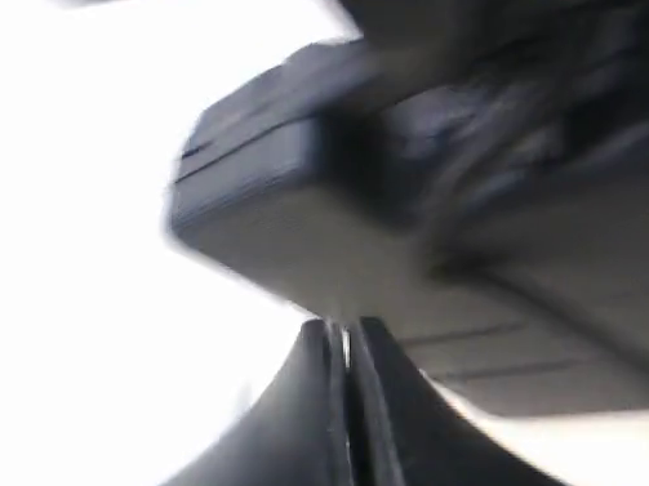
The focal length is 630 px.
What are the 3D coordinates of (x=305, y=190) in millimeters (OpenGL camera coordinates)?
(-5, 14, -171)

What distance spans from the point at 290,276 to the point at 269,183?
0.162 ft

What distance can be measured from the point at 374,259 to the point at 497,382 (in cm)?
11.2

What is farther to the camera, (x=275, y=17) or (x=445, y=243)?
(x=275, y=17)

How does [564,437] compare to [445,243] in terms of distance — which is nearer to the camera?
[445,243]

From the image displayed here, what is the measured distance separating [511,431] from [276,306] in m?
0.233

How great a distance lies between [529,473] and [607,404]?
23.6cm

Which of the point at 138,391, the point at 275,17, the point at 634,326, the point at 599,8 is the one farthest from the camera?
the point at 275,17

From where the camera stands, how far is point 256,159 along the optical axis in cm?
18.0

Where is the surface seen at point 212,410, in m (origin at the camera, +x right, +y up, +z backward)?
(-0.082, -0.123, -0.475)

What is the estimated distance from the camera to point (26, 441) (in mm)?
393

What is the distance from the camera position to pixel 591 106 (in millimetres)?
145

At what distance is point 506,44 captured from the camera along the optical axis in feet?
0.471

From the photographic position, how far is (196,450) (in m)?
0.467

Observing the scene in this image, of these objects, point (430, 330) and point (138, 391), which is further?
point (138, 391)

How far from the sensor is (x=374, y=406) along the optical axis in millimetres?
84

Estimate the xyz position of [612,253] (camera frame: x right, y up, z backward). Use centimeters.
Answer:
(7.9, -0.3, -17.3)

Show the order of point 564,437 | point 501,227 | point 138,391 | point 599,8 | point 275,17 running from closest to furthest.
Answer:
1. point 599,8
2. point 501,227
3. point 564,437
4. point 138,391
5. point 275,17

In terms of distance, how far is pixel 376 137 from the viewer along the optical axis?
6.97 inches

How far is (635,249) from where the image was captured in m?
0.169

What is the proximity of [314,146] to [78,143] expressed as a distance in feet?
1.034

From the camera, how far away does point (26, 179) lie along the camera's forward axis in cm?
41.4

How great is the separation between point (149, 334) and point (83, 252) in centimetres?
7.1
